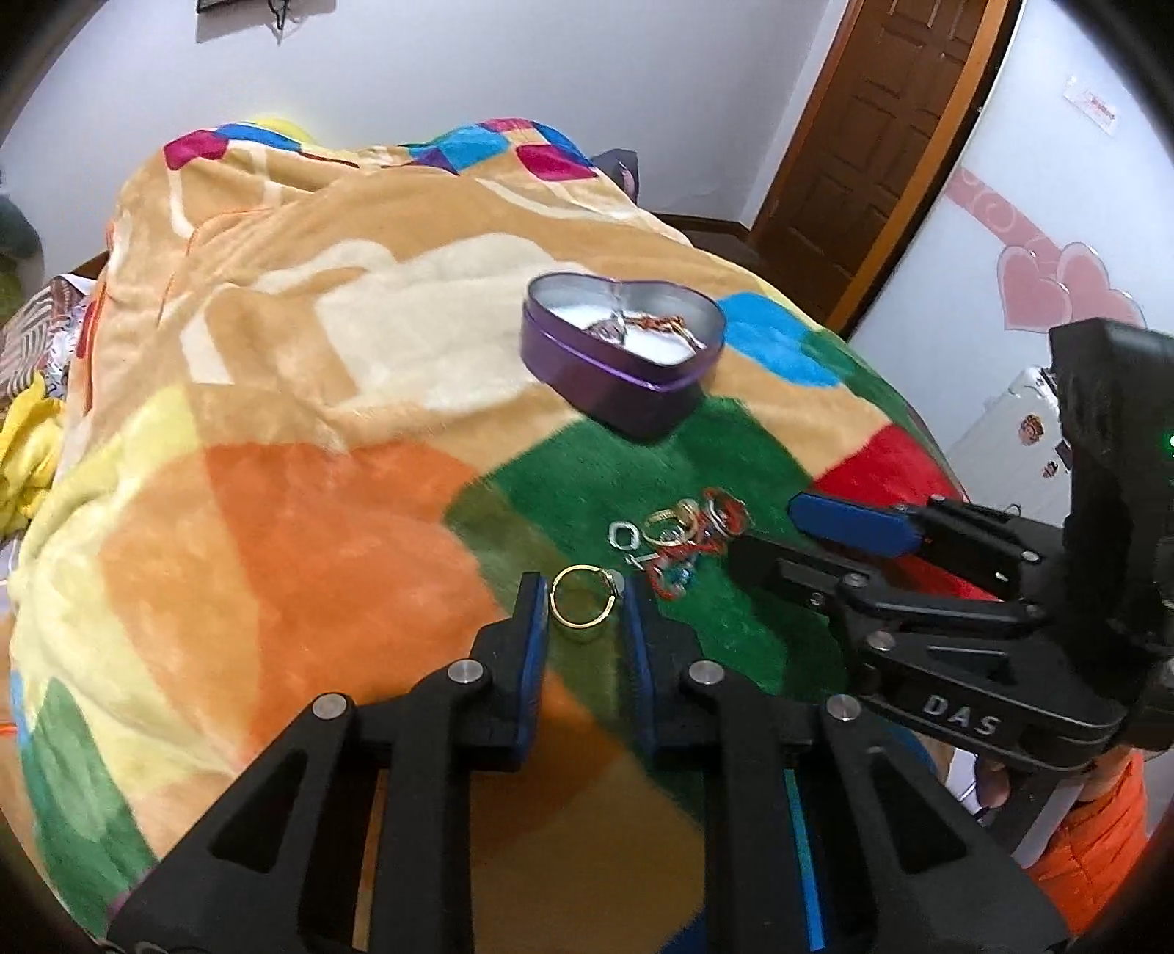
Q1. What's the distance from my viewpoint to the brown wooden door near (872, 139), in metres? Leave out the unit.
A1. 1.159

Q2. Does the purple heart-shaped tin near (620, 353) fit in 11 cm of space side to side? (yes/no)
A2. Yes.

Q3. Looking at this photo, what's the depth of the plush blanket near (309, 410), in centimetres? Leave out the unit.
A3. 15.0

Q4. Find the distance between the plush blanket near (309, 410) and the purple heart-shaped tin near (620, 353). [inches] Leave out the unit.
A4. 4.9

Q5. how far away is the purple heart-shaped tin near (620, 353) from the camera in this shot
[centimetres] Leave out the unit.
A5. 16.9

